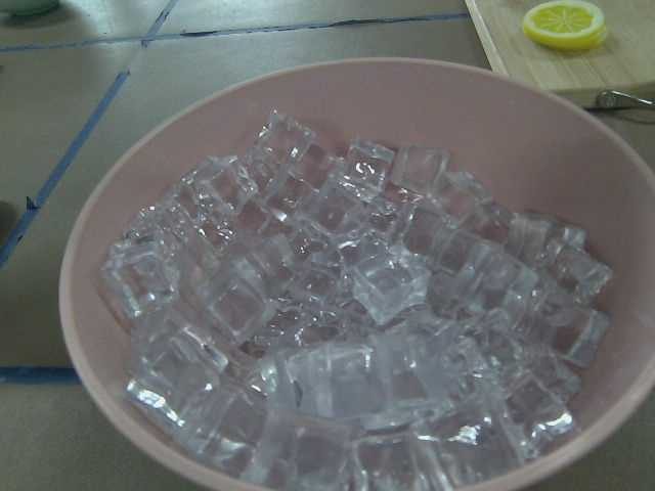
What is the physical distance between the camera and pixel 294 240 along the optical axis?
0.226 metres

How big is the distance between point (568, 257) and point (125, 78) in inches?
17.17

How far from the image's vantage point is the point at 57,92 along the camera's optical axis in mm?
456

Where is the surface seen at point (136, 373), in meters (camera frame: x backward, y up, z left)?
(-0.150, -0.040, 0.060)

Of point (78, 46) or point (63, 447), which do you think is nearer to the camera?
point (63, 447)

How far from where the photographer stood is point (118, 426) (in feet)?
0.387

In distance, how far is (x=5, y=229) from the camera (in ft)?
1.071

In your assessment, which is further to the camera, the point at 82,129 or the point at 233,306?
the point at 82,129

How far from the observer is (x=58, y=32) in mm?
557

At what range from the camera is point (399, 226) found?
0.721 feet

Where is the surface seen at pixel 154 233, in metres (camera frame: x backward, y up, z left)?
(-0.194, 0.006, 0.071)

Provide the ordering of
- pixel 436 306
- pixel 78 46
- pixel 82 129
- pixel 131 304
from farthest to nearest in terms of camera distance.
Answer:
pixel 78 46 > pixel 82 129 > pixel 436 306 > pixel 131 304

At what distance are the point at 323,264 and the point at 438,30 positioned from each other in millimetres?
351

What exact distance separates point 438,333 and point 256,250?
0.091m

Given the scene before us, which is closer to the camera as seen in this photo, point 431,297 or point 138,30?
point 431,297

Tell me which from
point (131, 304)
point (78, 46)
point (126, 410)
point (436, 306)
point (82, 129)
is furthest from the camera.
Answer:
point (78, 46)

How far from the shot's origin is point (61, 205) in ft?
1.109

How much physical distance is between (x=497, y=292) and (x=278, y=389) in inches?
3.70

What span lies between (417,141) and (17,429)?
0.241 m

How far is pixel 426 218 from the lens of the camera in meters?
0.218

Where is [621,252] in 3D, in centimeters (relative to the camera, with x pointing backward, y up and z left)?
(-17.0, -0.1, -10.5)

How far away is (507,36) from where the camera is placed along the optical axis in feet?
1.337

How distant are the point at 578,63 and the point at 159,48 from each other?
0.399 metres
